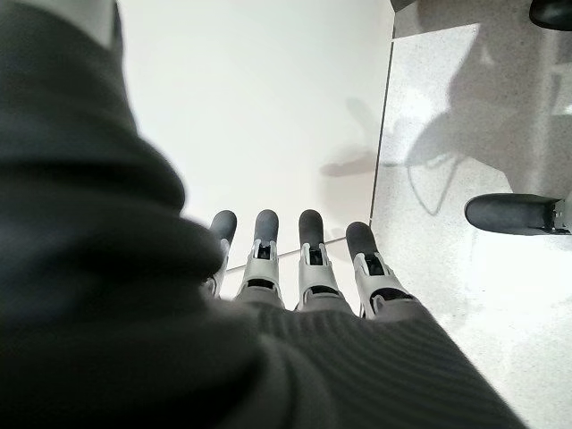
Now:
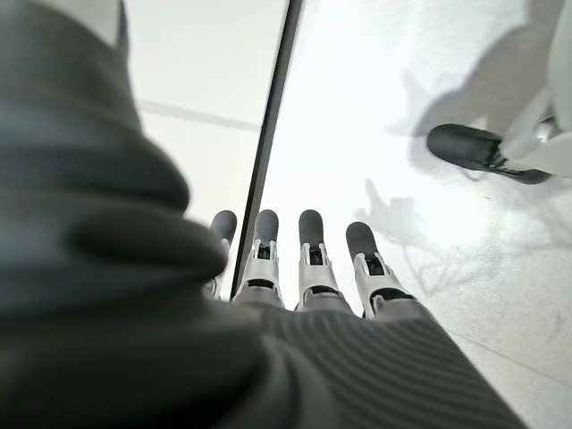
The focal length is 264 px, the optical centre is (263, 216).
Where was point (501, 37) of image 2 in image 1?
out of view
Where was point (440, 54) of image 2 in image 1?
out of view
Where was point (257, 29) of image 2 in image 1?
[368, 124]
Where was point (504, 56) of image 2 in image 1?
out of view
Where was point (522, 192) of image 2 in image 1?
out of view
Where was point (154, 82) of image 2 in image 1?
[292, 210]
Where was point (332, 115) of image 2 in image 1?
[452, 202]
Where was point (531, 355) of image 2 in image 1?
out of view
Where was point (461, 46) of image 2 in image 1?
out of view
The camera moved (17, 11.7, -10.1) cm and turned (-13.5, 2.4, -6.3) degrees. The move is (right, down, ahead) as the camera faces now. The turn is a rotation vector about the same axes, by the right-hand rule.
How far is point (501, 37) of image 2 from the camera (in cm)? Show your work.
Same point in image 1: out of view, so can't triangulate
Depth ≈ 39.8 cm
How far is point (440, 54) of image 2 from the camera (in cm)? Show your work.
Same point in image 1: out of view, so can't triangulate
Depth ≈ 44.6 cm
